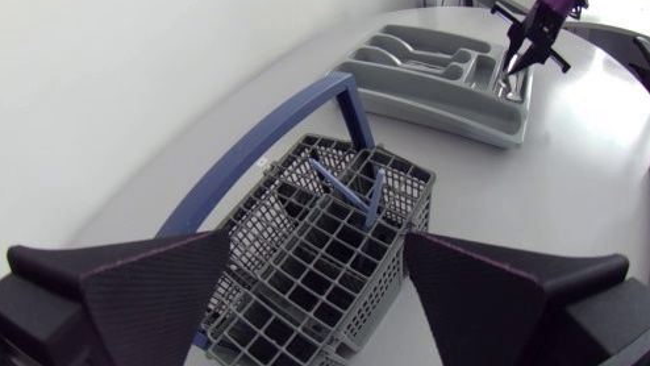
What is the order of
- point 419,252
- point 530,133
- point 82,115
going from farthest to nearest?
point 82,115 > point 530,133 > point 419,252

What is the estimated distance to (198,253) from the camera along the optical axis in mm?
80

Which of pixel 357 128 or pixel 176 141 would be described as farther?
pixel 176 141

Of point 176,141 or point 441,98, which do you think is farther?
point 176,141

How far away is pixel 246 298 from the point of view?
20.1 centimetres

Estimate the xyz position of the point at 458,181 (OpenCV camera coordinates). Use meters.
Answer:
(0.178, 0.000, 0.371)

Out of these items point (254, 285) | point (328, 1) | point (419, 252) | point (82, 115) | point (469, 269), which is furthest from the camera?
point (328, 1)

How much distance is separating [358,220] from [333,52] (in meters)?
0.587

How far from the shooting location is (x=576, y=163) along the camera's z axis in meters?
0.327

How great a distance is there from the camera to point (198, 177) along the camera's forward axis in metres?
0.508

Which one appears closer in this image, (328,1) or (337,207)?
(337,207)

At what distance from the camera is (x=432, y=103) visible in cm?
47.6

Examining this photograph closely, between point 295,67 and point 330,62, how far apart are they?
9.0 centimetres

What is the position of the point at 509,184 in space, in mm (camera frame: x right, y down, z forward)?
(246, 7, 344)

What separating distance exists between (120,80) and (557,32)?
2.533 feet

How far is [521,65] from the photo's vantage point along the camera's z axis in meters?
0.384

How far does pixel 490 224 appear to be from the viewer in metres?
0.320

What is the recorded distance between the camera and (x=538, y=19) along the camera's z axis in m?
0.287

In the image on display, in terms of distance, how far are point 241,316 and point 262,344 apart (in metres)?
0.027

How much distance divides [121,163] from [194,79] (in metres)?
0.253

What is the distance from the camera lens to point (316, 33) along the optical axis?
32.73 inches

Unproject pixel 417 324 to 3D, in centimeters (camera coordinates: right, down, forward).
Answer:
(9.5, 14.7, 27.3)

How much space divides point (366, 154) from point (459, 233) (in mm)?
159
